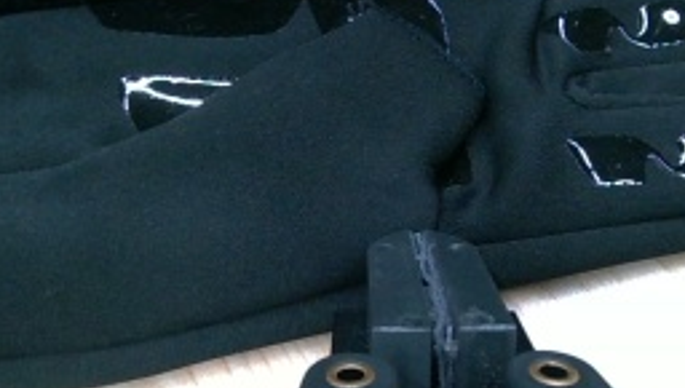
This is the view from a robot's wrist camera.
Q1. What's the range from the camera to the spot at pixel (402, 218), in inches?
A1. roughly 4.9 in

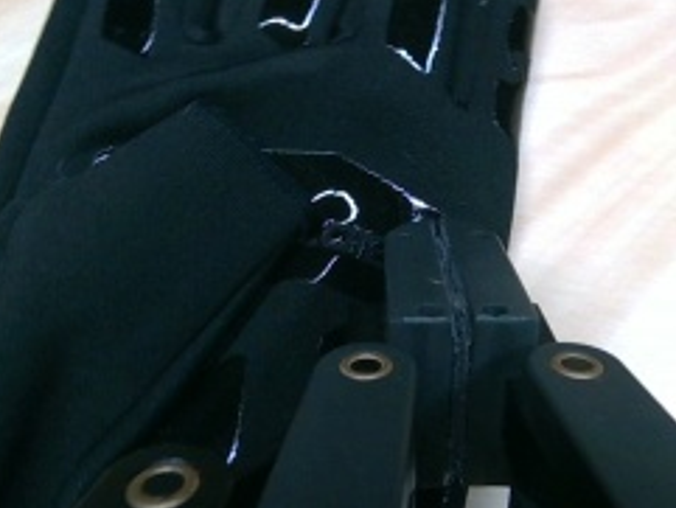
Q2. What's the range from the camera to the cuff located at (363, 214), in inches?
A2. roughly 4.4 in

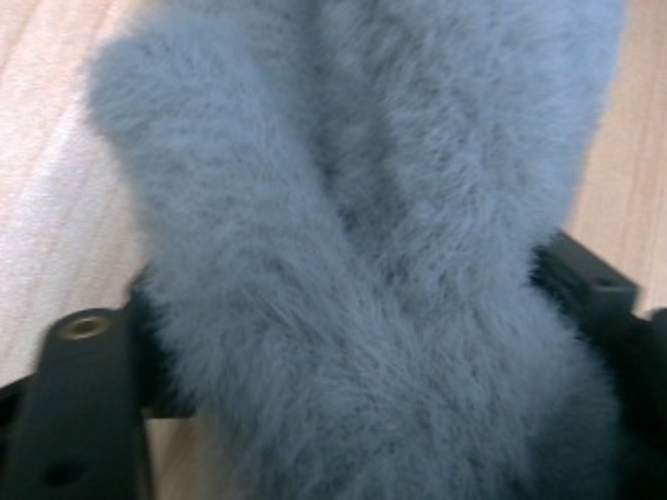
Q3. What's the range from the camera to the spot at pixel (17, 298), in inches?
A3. roughly 3.7 in

